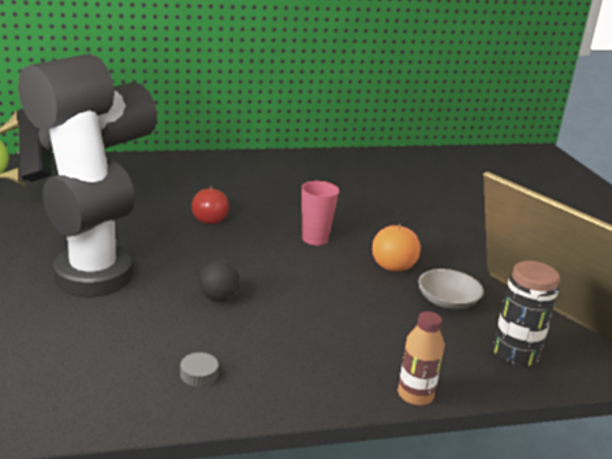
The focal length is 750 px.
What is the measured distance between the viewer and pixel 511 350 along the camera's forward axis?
3.683 ft

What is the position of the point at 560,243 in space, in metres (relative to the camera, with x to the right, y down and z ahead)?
(0.394, 0.022, 1.181)

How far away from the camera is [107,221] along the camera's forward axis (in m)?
1.18

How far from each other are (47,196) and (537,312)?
29.85 inches

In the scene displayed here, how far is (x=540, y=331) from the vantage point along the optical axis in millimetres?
1104

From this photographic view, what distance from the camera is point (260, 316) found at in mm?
1194

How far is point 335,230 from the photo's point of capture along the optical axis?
1478mm

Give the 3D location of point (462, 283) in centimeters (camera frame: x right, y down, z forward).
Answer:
(26.9, 9.3, 130.8)

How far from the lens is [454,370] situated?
111.2cm

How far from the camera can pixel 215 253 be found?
135.8 centimetres

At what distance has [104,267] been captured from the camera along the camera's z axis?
3.979 ft

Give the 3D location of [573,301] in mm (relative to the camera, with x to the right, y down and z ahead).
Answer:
(431, 116, 1234)

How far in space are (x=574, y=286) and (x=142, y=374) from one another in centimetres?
68.4

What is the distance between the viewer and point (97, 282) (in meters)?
1.19
